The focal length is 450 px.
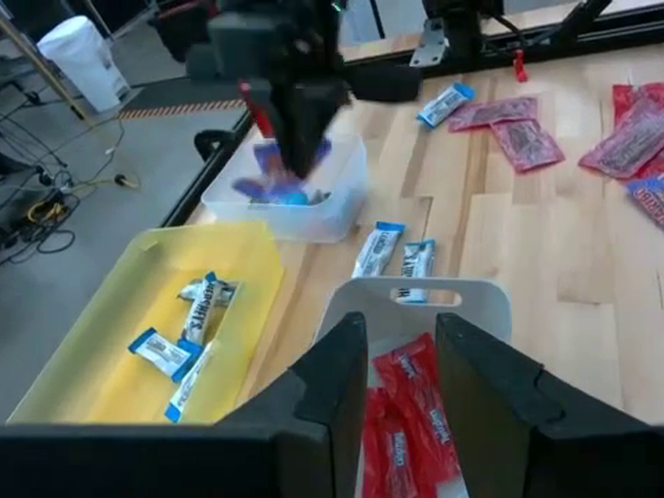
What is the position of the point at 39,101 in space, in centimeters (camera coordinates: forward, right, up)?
(443.7, -278.0, 140.3)

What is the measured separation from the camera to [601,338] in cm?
33.5

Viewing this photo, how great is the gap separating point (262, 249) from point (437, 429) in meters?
0.244

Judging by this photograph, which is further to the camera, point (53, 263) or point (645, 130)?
point (53, 263)

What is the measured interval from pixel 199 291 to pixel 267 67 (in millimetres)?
279

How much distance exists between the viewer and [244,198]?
61.2 centimetres

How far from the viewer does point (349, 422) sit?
7.3cm

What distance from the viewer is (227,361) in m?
0.410

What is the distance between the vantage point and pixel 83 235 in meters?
2.569

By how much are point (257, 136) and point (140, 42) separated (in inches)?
200.84

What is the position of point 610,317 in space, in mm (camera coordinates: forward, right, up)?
(343, 223, -55)

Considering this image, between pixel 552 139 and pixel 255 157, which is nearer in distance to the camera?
pixel 552 139

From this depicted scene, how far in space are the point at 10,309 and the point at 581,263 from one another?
2.657 metres

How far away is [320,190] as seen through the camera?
57.8cm

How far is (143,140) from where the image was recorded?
3214 mm

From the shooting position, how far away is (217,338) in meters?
0.397

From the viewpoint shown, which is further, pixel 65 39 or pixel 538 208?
pixel 65 39
